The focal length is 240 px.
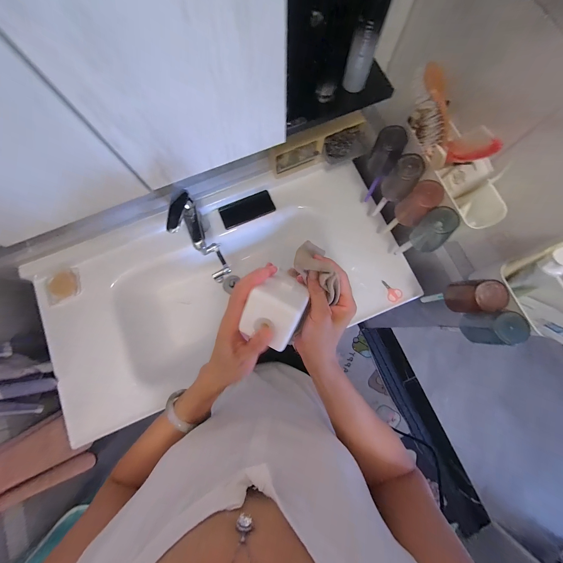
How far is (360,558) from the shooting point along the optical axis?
0.176 m

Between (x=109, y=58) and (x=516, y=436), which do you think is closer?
(x=109, y=58)

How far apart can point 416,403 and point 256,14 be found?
63.59 inches

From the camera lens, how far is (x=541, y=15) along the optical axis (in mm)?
305

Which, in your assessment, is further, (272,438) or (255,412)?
(255,412)

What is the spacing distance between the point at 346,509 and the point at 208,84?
18.50 inches

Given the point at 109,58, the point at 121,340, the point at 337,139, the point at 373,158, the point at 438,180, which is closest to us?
the point at 109,58

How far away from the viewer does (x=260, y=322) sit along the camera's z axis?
264mm

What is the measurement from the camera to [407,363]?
134.3cm

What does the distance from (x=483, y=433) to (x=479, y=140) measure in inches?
68.33

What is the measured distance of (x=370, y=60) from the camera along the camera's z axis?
398 mm

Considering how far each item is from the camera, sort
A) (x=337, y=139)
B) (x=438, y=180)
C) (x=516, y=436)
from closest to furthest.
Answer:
(x=438, y=180), (x=337, y=139), (x=516, y=436)

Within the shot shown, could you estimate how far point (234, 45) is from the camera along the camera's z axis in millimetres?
259

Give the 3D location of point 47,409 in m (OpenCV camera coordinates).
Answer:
(-0.591, 0.322, 0.600)

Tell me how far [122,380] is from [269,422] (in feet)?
1.902

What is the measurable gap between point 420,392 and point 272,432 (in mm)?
1333

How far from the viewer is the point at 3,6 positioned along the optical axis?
0.173 m

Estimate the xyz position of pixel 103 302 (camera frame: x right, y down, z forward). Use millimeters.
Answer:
(-514, 61, 688)

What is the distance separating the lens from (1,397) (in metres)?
0.532

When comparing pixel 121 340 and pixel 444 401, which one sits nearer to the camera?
pixel 121 340

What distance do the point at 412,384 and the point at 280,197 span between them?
1.252 metres

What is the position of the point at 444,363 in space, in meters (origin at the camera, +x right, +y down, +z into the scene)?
(0.971, 0.489, 1.416)

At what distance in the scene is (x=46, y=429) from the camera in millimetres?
583
